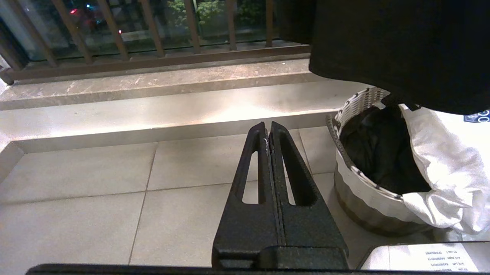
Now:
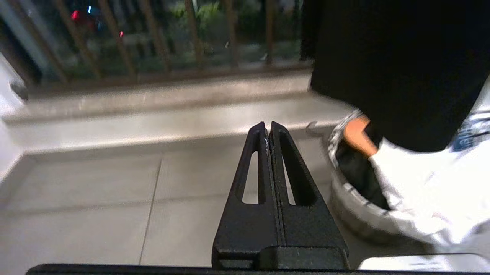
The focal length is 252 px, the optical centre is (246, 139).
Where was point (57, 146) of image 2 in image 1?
[46, 133]
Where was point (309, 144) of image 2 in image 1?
[311, 133]
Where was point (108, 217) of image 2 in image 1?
[98, 207]
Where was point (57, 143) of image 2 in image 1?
[45, 129]
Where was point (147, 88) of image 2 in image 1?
[140, 71]
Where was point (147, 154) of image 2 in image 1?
[141, 143]
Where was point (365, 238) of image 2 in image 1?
[372, 227]
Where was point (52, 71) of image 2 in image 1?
[39, 54]
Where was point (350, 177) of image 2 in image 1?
[357, 160]
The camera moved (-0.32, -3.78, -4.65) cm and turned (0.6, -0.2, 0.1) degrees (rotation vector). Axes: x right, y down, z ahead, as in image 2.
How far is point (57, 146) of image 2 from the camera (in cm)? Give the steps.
Match in image 1: (46, 133)
Lens distortion: small
With the camera's turn undone = (46, 133) rotated by (-0.6, 0.2, -0.1) degrees = (47, 136)
Disparity in x = 47 - 57 = -10 px
Pixels from centre = 47 - 246 = -199 px
Depth = (focal length * move right - pixels from centre * move ahead) / disparity = (252 * (-0.32) - (-199) * (-4.65)) / (-10) = (-80.64 - 925.35) / (-10) = -1005.99 / (-10) = 100.6 cm
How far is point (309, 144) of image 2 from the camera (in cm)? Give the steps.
Match in image 1: (311, 133)
Lens distortion: small
With the camera's turn undone = (311, 133) rotated by (-0.6, 0.2, -0.1) degrees = (312, 136)
Disparity in y = 136 - 144 = -8 px, too small to triangulate
Estimated depth ~ 102.8 cm
